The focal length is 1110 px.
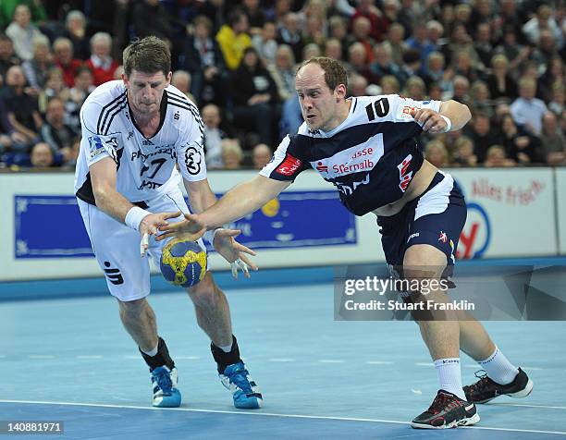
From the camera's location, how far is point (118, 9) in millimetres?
18594

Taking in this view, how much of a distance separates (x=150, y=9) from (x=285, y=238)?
4749 mm

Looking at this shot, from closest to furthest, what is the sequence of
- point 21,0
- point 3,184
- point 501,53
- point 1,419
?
point 1,419 → point 3,184 → point 21,0 → point 501,53

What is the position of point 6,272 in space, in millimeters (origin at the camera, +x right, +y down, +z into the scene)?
(-3738, 705, 14969)

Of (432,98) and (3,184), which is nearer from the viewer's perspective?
(3,184)

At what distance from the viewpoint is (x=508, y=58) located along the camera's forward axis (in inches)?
920

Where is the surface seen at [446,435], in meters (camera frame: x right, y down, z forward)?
(0.94, 1.25, 6.42)

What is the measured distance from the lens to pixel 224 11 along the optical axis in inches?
808

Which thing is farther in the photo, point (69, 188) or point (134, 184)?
point (69, 188)

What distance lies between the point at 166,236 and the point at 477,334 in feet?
7.02

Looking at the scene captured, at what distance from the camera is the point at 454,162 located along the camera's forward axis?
61.7 ft

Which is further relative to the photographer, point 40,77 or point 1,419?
point 40,77

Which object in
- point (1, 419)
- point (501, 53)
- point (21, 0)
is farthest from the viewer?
point (501, 53)

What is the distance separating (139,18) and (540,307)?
8.64m

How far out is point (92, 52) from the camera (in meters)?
17.5

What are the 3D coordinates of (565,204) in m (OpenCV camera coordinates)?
(4.80, -0.26, 18.84)

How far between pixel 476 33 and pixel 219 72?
282 inches

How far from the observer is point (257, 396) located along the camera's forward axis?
7598mm

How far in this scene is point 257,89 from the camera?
19.0 meters

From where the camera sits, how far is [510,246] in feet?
60.8

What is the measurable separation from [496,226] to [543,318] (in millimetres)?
5981

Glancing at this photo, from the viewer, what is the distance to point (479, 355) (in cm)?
747

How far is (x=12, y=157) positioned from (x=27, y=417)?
30.0 ft
